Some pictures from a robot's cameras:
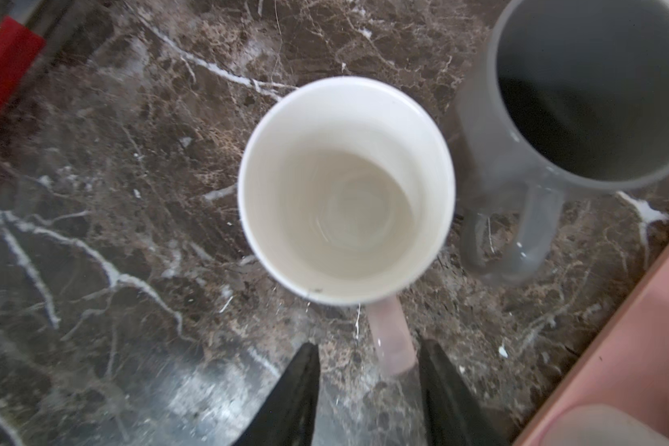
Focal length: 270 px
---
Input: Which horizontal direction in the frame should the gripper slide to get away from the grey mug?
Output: left
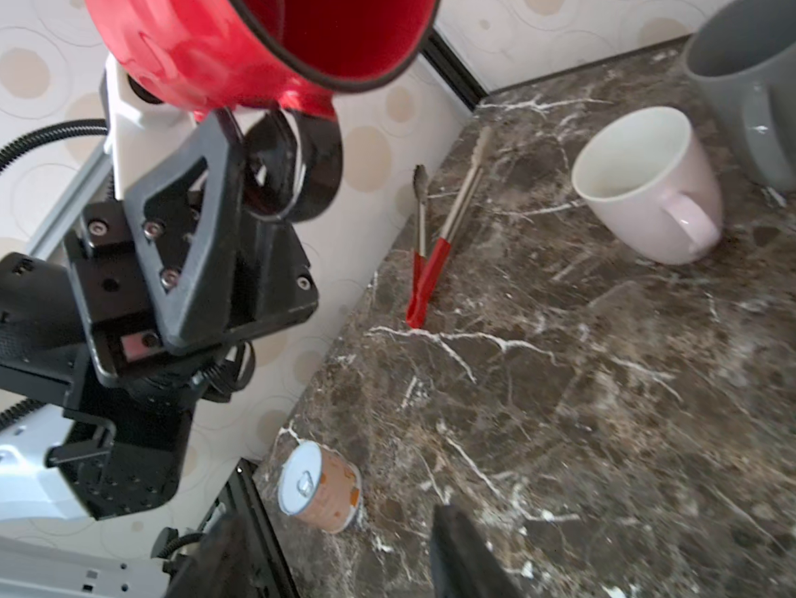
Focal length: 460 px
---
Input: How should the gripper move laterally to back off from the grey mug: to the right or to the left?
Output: left
